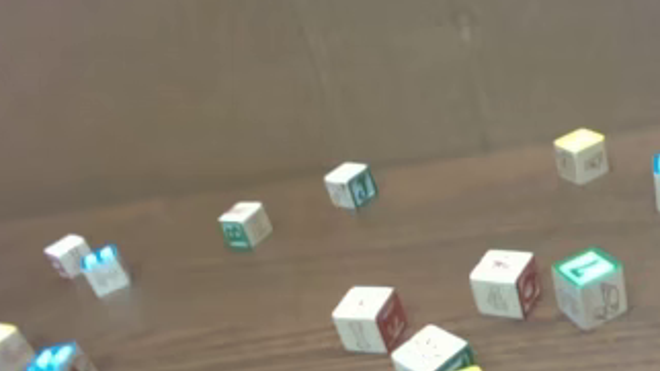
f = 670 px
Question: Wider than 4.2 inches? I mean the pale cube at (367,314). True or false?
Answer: False

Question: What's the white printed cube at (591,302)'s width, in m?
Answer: 0.040 metres

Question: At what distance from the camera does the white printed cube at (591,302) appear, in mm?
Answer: 365 millimetres

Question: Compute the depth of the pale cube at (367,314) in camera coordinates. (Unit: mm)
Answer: 392 millimetres

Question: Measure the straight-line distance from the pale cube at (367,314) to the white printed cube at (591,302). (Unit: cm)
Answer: 12.7 centimetres

